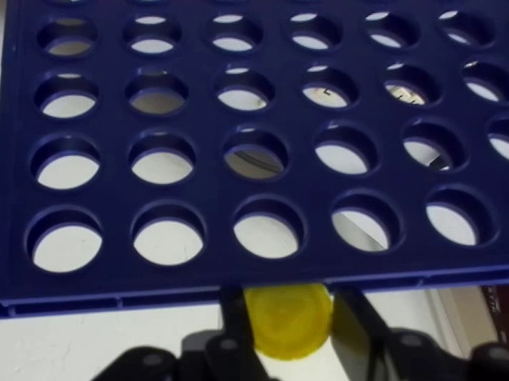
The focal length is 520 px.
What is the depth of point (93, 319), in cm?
33.0
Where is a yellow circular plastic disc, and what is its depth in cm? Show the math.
Location: (288, 324)
Edge pixels: (287, 285), (291, 360)
Apparent size = sqrt((291 - 287)^2 + (360 - 285)^2) = 75 px
Physical size ≈ 2.3 cm
Depth = focal length * physical size / apparent size = 520 * 2.3 / 75 = 15.9 cm
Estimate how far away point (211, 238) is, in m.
0.170
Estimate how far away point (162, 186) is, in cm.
17.9
